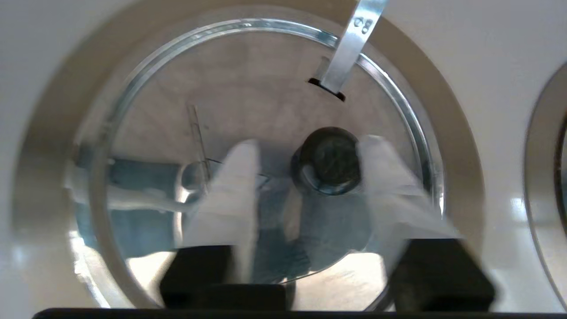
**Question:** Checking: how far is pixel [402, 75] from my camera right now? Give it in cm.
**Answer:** 24.3 centimetres.

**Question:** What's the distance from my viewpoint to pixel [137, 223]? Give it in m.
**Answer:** 0.179 metres.

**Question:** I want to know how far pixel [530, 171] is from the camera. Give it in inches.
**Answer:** 9.4 inches.

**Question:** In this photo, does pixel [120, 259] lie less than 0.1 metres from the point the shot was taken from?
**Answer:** No.

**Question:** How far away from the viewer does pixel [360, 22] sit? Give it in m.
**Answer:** 0.181 metres.

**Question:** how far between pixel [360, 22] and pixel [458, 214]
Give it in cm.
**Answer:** 15.8 centimetres.

